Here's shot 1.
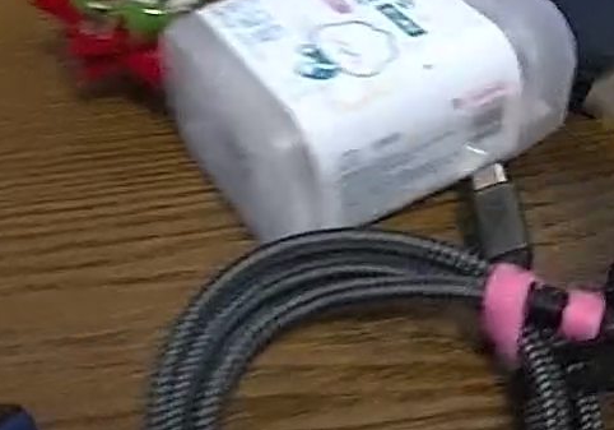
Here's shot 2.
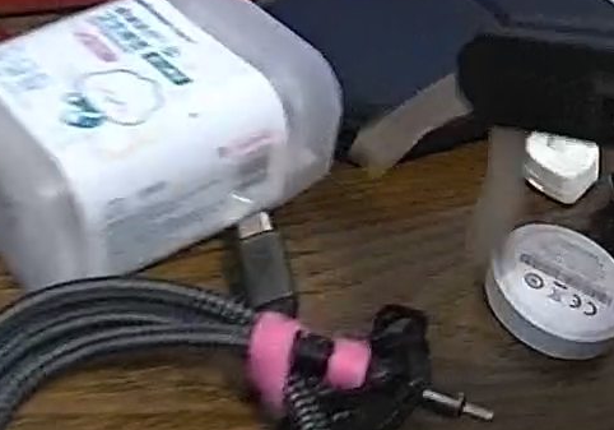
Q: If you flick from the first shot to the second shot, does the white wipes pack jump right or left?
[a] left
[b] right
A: [a]
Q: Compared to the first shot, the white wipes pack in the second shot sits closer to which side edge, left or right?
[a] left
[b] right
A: [a]
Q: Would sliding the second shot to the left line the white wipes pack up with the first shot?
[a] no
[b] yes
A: [a]
